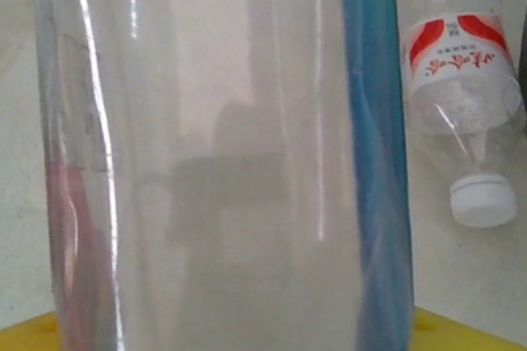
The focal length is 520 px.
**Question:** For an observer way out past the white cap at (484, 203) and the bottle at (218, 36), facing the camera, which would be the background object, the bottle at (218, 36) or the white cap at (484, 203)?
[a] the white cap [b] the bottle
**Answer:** b

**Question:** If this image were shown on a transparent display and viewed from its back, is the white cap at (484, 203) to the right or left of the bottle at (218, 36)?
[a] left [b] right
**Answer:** a

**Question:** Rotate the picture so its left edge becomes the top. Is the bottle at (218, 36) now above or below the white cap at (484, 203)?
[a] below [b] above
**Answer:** b

